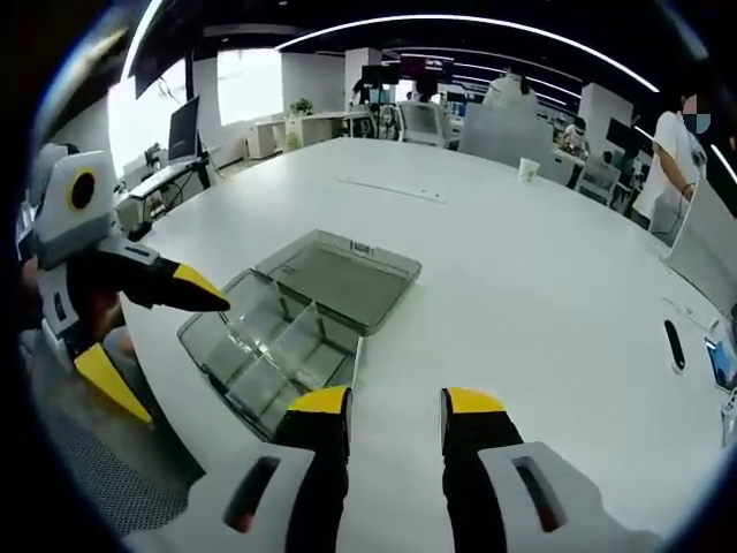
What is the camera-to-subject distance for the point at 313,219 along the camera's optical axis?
425 mm

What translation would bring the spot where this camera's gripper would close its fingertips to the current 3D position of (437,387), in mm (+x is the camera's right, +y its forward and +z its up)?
(33, 74, -41)

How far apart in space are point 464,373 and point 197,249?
0.485 metres

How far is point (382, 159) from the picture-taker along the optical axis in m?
0.749

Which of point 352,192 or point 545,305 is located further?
point 352,192

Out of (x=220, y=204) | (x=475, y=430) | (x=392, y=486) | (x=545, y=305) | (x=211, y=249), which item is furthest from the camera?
(x=220, y=204)

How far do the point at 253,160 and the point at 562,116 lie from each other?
6452 mm

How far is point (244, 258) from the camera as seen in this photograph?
33.6 cm

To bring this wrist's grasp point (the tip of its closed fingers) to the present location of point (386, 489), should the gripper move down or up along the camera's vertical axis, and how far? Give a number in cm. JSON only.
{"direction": "down", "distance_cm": 10.2}

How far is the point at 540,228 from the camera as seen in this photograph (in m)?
0.442

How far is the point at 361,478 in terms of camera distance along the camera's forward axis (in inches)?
5.52

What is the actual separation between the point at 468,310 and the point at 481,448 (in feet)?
0.738

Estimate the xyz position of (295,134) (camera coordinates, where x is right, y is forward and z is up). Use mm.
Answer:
(-1544, 3304, 2454)

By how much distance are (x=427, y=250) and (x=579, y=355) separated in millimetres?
261

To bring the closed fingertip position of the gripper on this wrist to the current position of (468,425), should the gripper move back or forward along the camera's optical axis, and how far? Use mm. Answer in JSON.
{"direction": "back", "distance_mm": 57}

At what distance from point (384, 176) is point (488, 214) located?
0.968ft

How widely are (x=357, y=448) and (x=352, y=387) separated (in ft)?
0.186

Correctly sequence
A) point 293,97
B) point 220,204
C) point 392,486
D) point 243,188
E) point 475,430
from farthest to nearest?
point 293,97, point 243,188, point 220,204, point 392,486, point 475,430

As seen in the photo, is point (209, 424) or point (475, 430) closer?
point (475, 430)

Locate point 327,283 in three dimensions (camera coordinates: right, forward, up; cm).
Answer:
(-6.8, 26.7, -0.3)

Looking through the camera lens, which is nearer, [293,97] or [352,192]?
[352,192]

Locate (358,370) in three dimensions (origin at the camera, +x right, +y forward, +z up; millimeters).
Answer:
(-27, 214, -82)

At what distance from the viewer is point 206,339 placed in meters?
0.206

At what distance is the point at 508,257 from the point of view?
354 millimetres

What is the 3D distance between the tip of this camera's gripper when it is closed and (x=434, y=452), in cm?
9.1

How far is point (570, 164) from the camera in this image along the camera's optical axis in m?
1.798

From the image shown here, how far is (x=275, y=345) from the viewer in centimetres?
17.1
